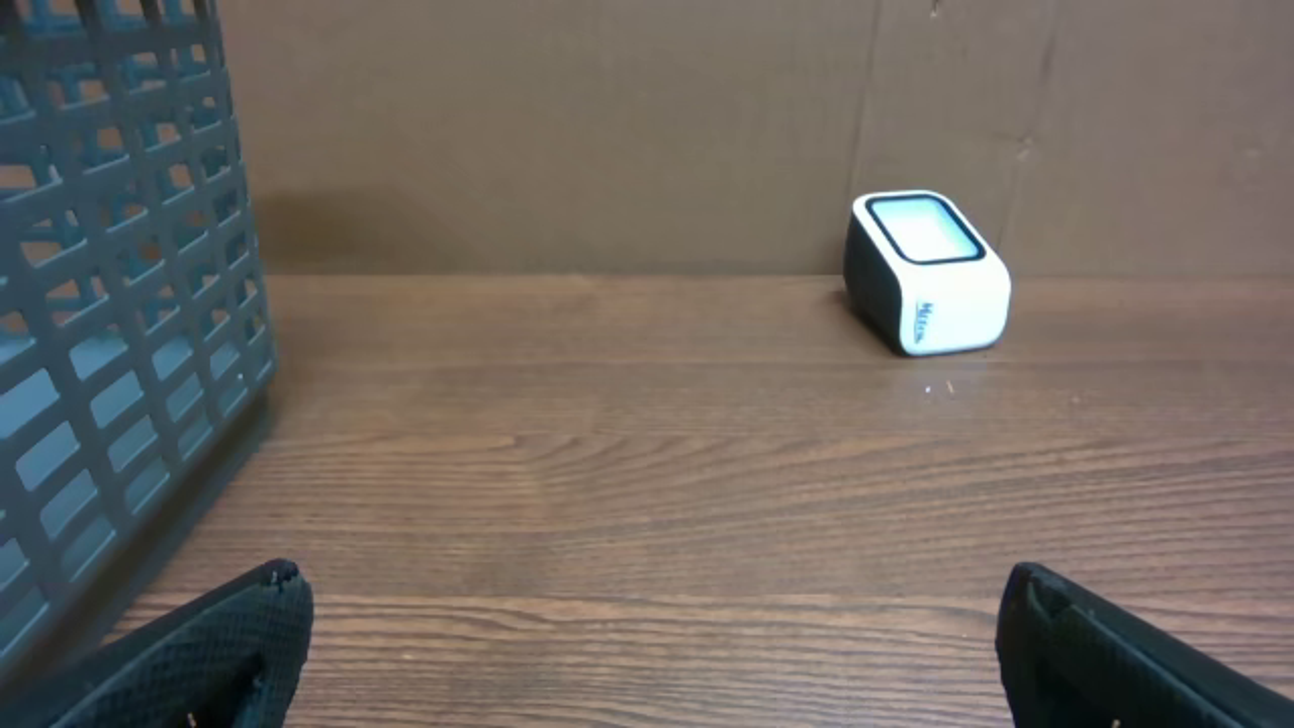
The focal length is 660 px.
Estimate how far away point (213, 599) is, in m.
0.076
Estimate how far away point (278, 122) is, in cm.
56.9
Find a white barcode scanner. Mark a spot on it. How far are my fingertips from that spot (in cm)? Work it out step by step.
Where the fingertips would meet: at (641, 598), depth: about 9.5 cm
White barcode scanner: at (927, 280), depth: about 45.9 cm
Forward = object depth - fingertip depth = 45.9 - 9.5 = 36.4 cm
Right of the fingertips: about 19.6 cm
Down from the fingertips: about -9.4 cm
Distance = sqrt(forward^2 + right^2 + down^2) = sqrt(36.4^2 + 19.6^2 + (-9.4)^2) = 42.4 cm
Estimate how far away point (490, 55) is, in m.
0.536
